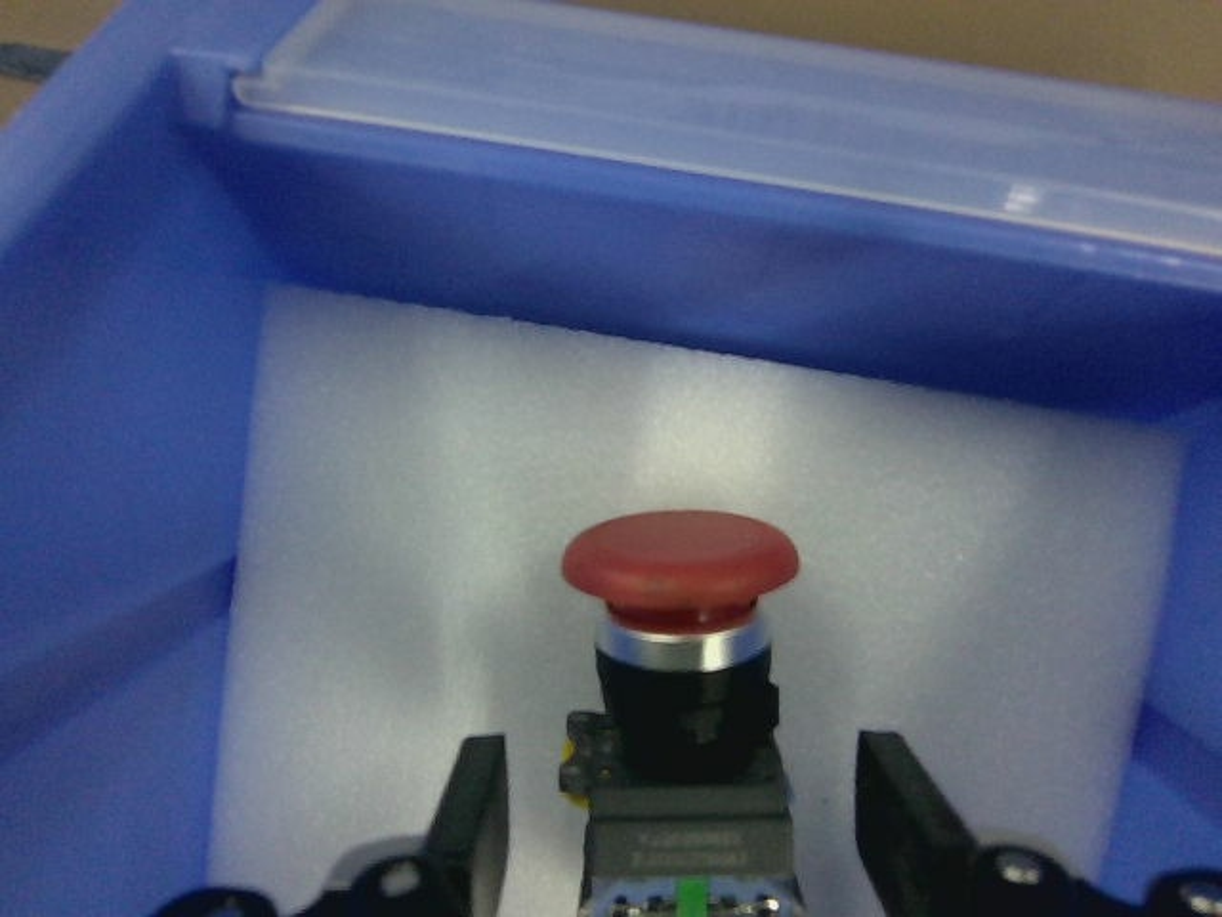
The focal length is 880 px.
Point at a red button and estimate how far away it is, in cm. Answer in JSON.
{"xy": [676, 572], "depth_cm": 13.7}
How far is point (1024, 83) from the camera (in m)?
0.14
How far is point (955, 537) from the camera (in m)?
0.17
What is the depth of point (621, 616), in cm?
14.2
